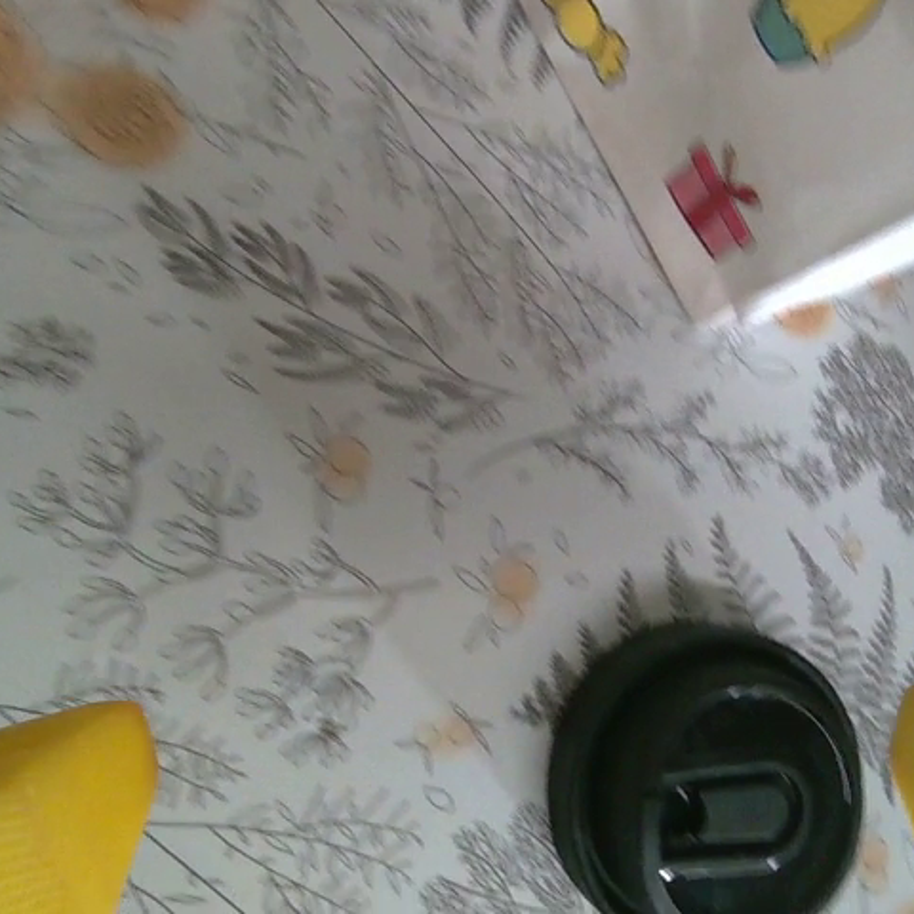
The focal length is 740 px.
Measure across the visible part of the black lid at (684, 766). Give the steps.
Physical size ≈ 8.6 cm
Opposite edges: (549, 766), (861, 766)
Size in the image = 861 − 549 = 312 px
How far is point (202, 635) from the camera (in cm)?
18.1
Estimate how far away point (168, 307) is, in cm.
18.8
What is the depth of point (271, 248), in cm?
19.9
